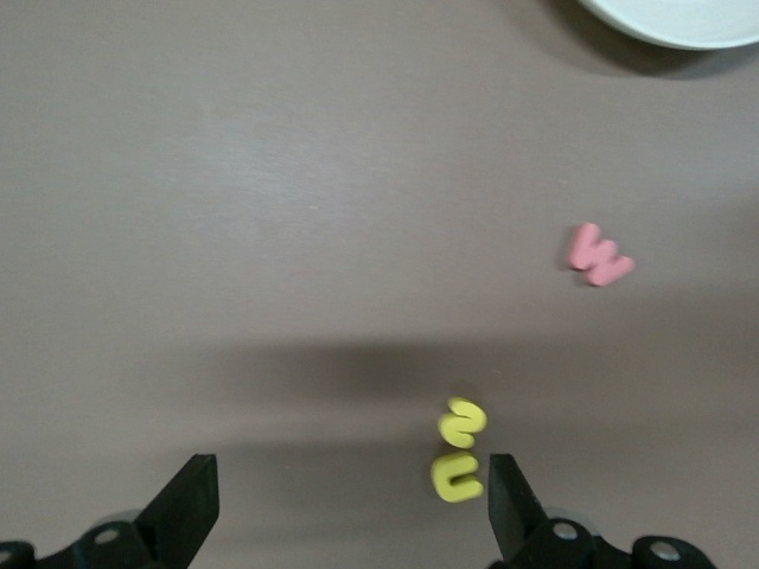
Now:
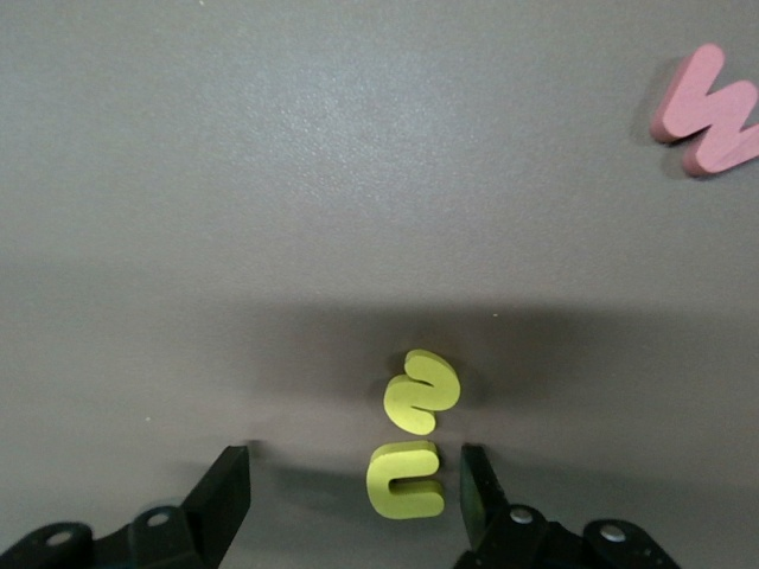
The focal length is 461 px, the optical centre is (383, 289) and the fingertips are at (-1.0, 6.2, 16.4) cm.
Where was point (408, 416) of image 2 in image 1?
[456, 437]
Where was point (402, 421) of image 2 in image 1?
[452, 440]
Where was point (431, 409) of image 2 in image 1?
[470, 432]
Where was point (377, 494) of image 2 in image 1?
[442, 487]
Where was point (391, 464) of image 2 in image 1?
[449, 468]
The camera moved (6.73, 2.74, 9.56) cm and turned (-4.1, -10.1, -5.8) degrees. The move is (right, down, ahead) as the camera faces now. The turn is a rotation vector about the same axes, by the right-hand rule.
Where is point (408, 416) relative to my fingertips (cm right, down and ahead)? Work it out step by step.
Match in image 1: (456, 437)
Lens distortion: small
Without the rotation = (456, 437) rotated by (4.1, 10.1, 5.8) degrees = (526, 418)
Disparity in x = 526 - 408 = 118 px
Pixels from centre = 526 - 383 = 143 px
Depth = (focal length * move right - pixels from centre * move ahead) / disparity = (461 * 6.73 - 143 * 9.56) / 118 = (3102.53 - 1367.08) / 118 = 1735.45 / 118 = 14.7 cm
Right of the camera = (x - centre x) * depth / focal length = (408 - 383) * 14.7 / 461 = 0.8 cm
Down from the camera = (y - centre y) * depth / focal length = (416 - 289) * 14.7 / 461 = 4.0 cm
From the fingertips = (right, down, depth) - fingertips = (0.8, 4.0, 14.7) - (-1.0, 6.2, 16.4) = (1.8, -2.2, -1.7) cm
Between the fingers? no
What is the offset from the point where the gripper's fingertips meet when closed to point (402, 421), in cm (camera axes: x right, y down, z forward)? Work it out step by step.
Match in image 1: (452, 440)
Lens distortion: small
Without the rotation = (452, 440) rotated by (4.1, 10.1, 5.8) degrees = (521, 420)
Disparity in x = 521 - 402 = 119 px
Pixels from centre = 521 - 383 = 138 px
Depth = (focal length * move right - pixels from centre * move ahead) / disparity = (461 * 6.73 - 138 * 9.56) / 119 = (3102.53 - 1319.28) / 119 = 1783.25 / 119 = 15.0 cm
Right of the camera = (x - centre x) * depth / focal length = (402 - 383) * 15.0 / 461 = 0.6 cm
Down from the camera = (y - centre y) * depth / focal length = (421 - 289) * 15.0 / 461 = 4.3 cm
From the fingertips = (right, down, depth) - fingertips = (0.6, 4.3, 15.0) - (-1.0, 6.2, 16.4) = (1.6, -1.9, -1.4) cm
Between the fingers? no
